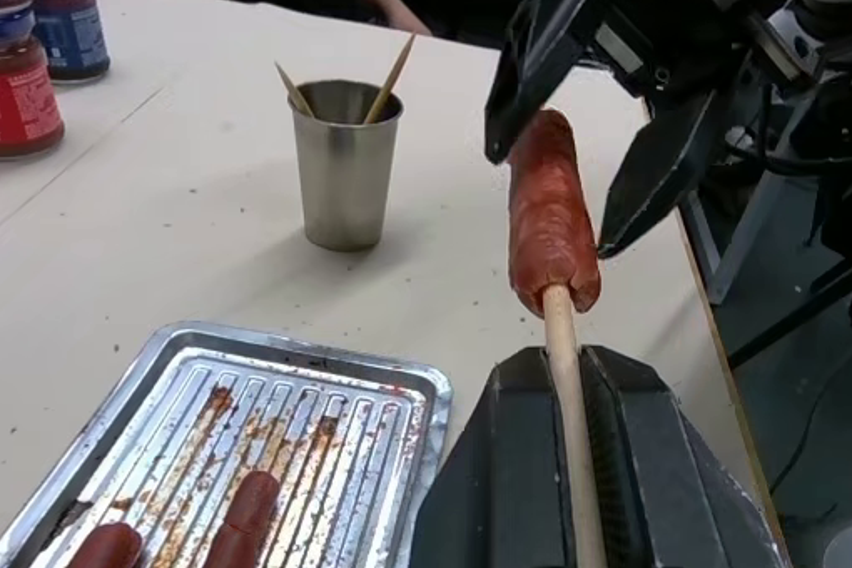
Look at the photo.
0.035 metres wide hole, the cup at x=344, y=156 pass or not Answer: no
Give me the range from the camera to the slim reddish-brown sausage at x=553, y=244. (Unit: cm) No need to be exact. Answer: ~12 centimetres
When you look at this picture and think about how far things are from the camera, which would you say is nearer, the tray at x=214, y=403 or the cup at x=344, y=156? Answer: the tray
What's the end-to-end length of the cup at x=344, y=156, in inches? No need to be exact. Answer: ~4 inches
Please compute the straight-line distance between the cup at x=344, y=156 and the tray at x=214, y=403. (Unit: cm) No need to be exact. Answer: ~16 centimetres
